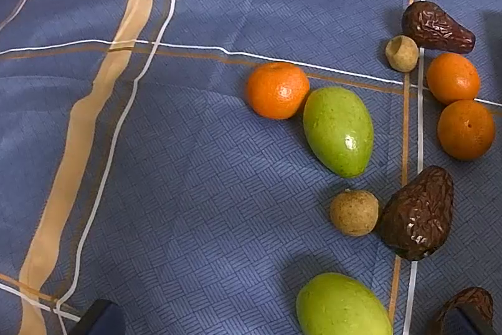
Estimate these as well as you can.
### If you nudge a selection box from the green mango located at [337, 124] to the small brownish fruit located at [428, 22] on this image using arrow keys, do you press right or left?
right

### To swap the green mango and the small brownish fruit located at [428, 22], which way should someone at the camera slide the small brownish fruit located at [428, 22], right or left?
left

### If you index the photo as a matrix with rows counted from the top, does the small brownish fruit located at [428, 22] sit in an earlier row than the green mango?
yes

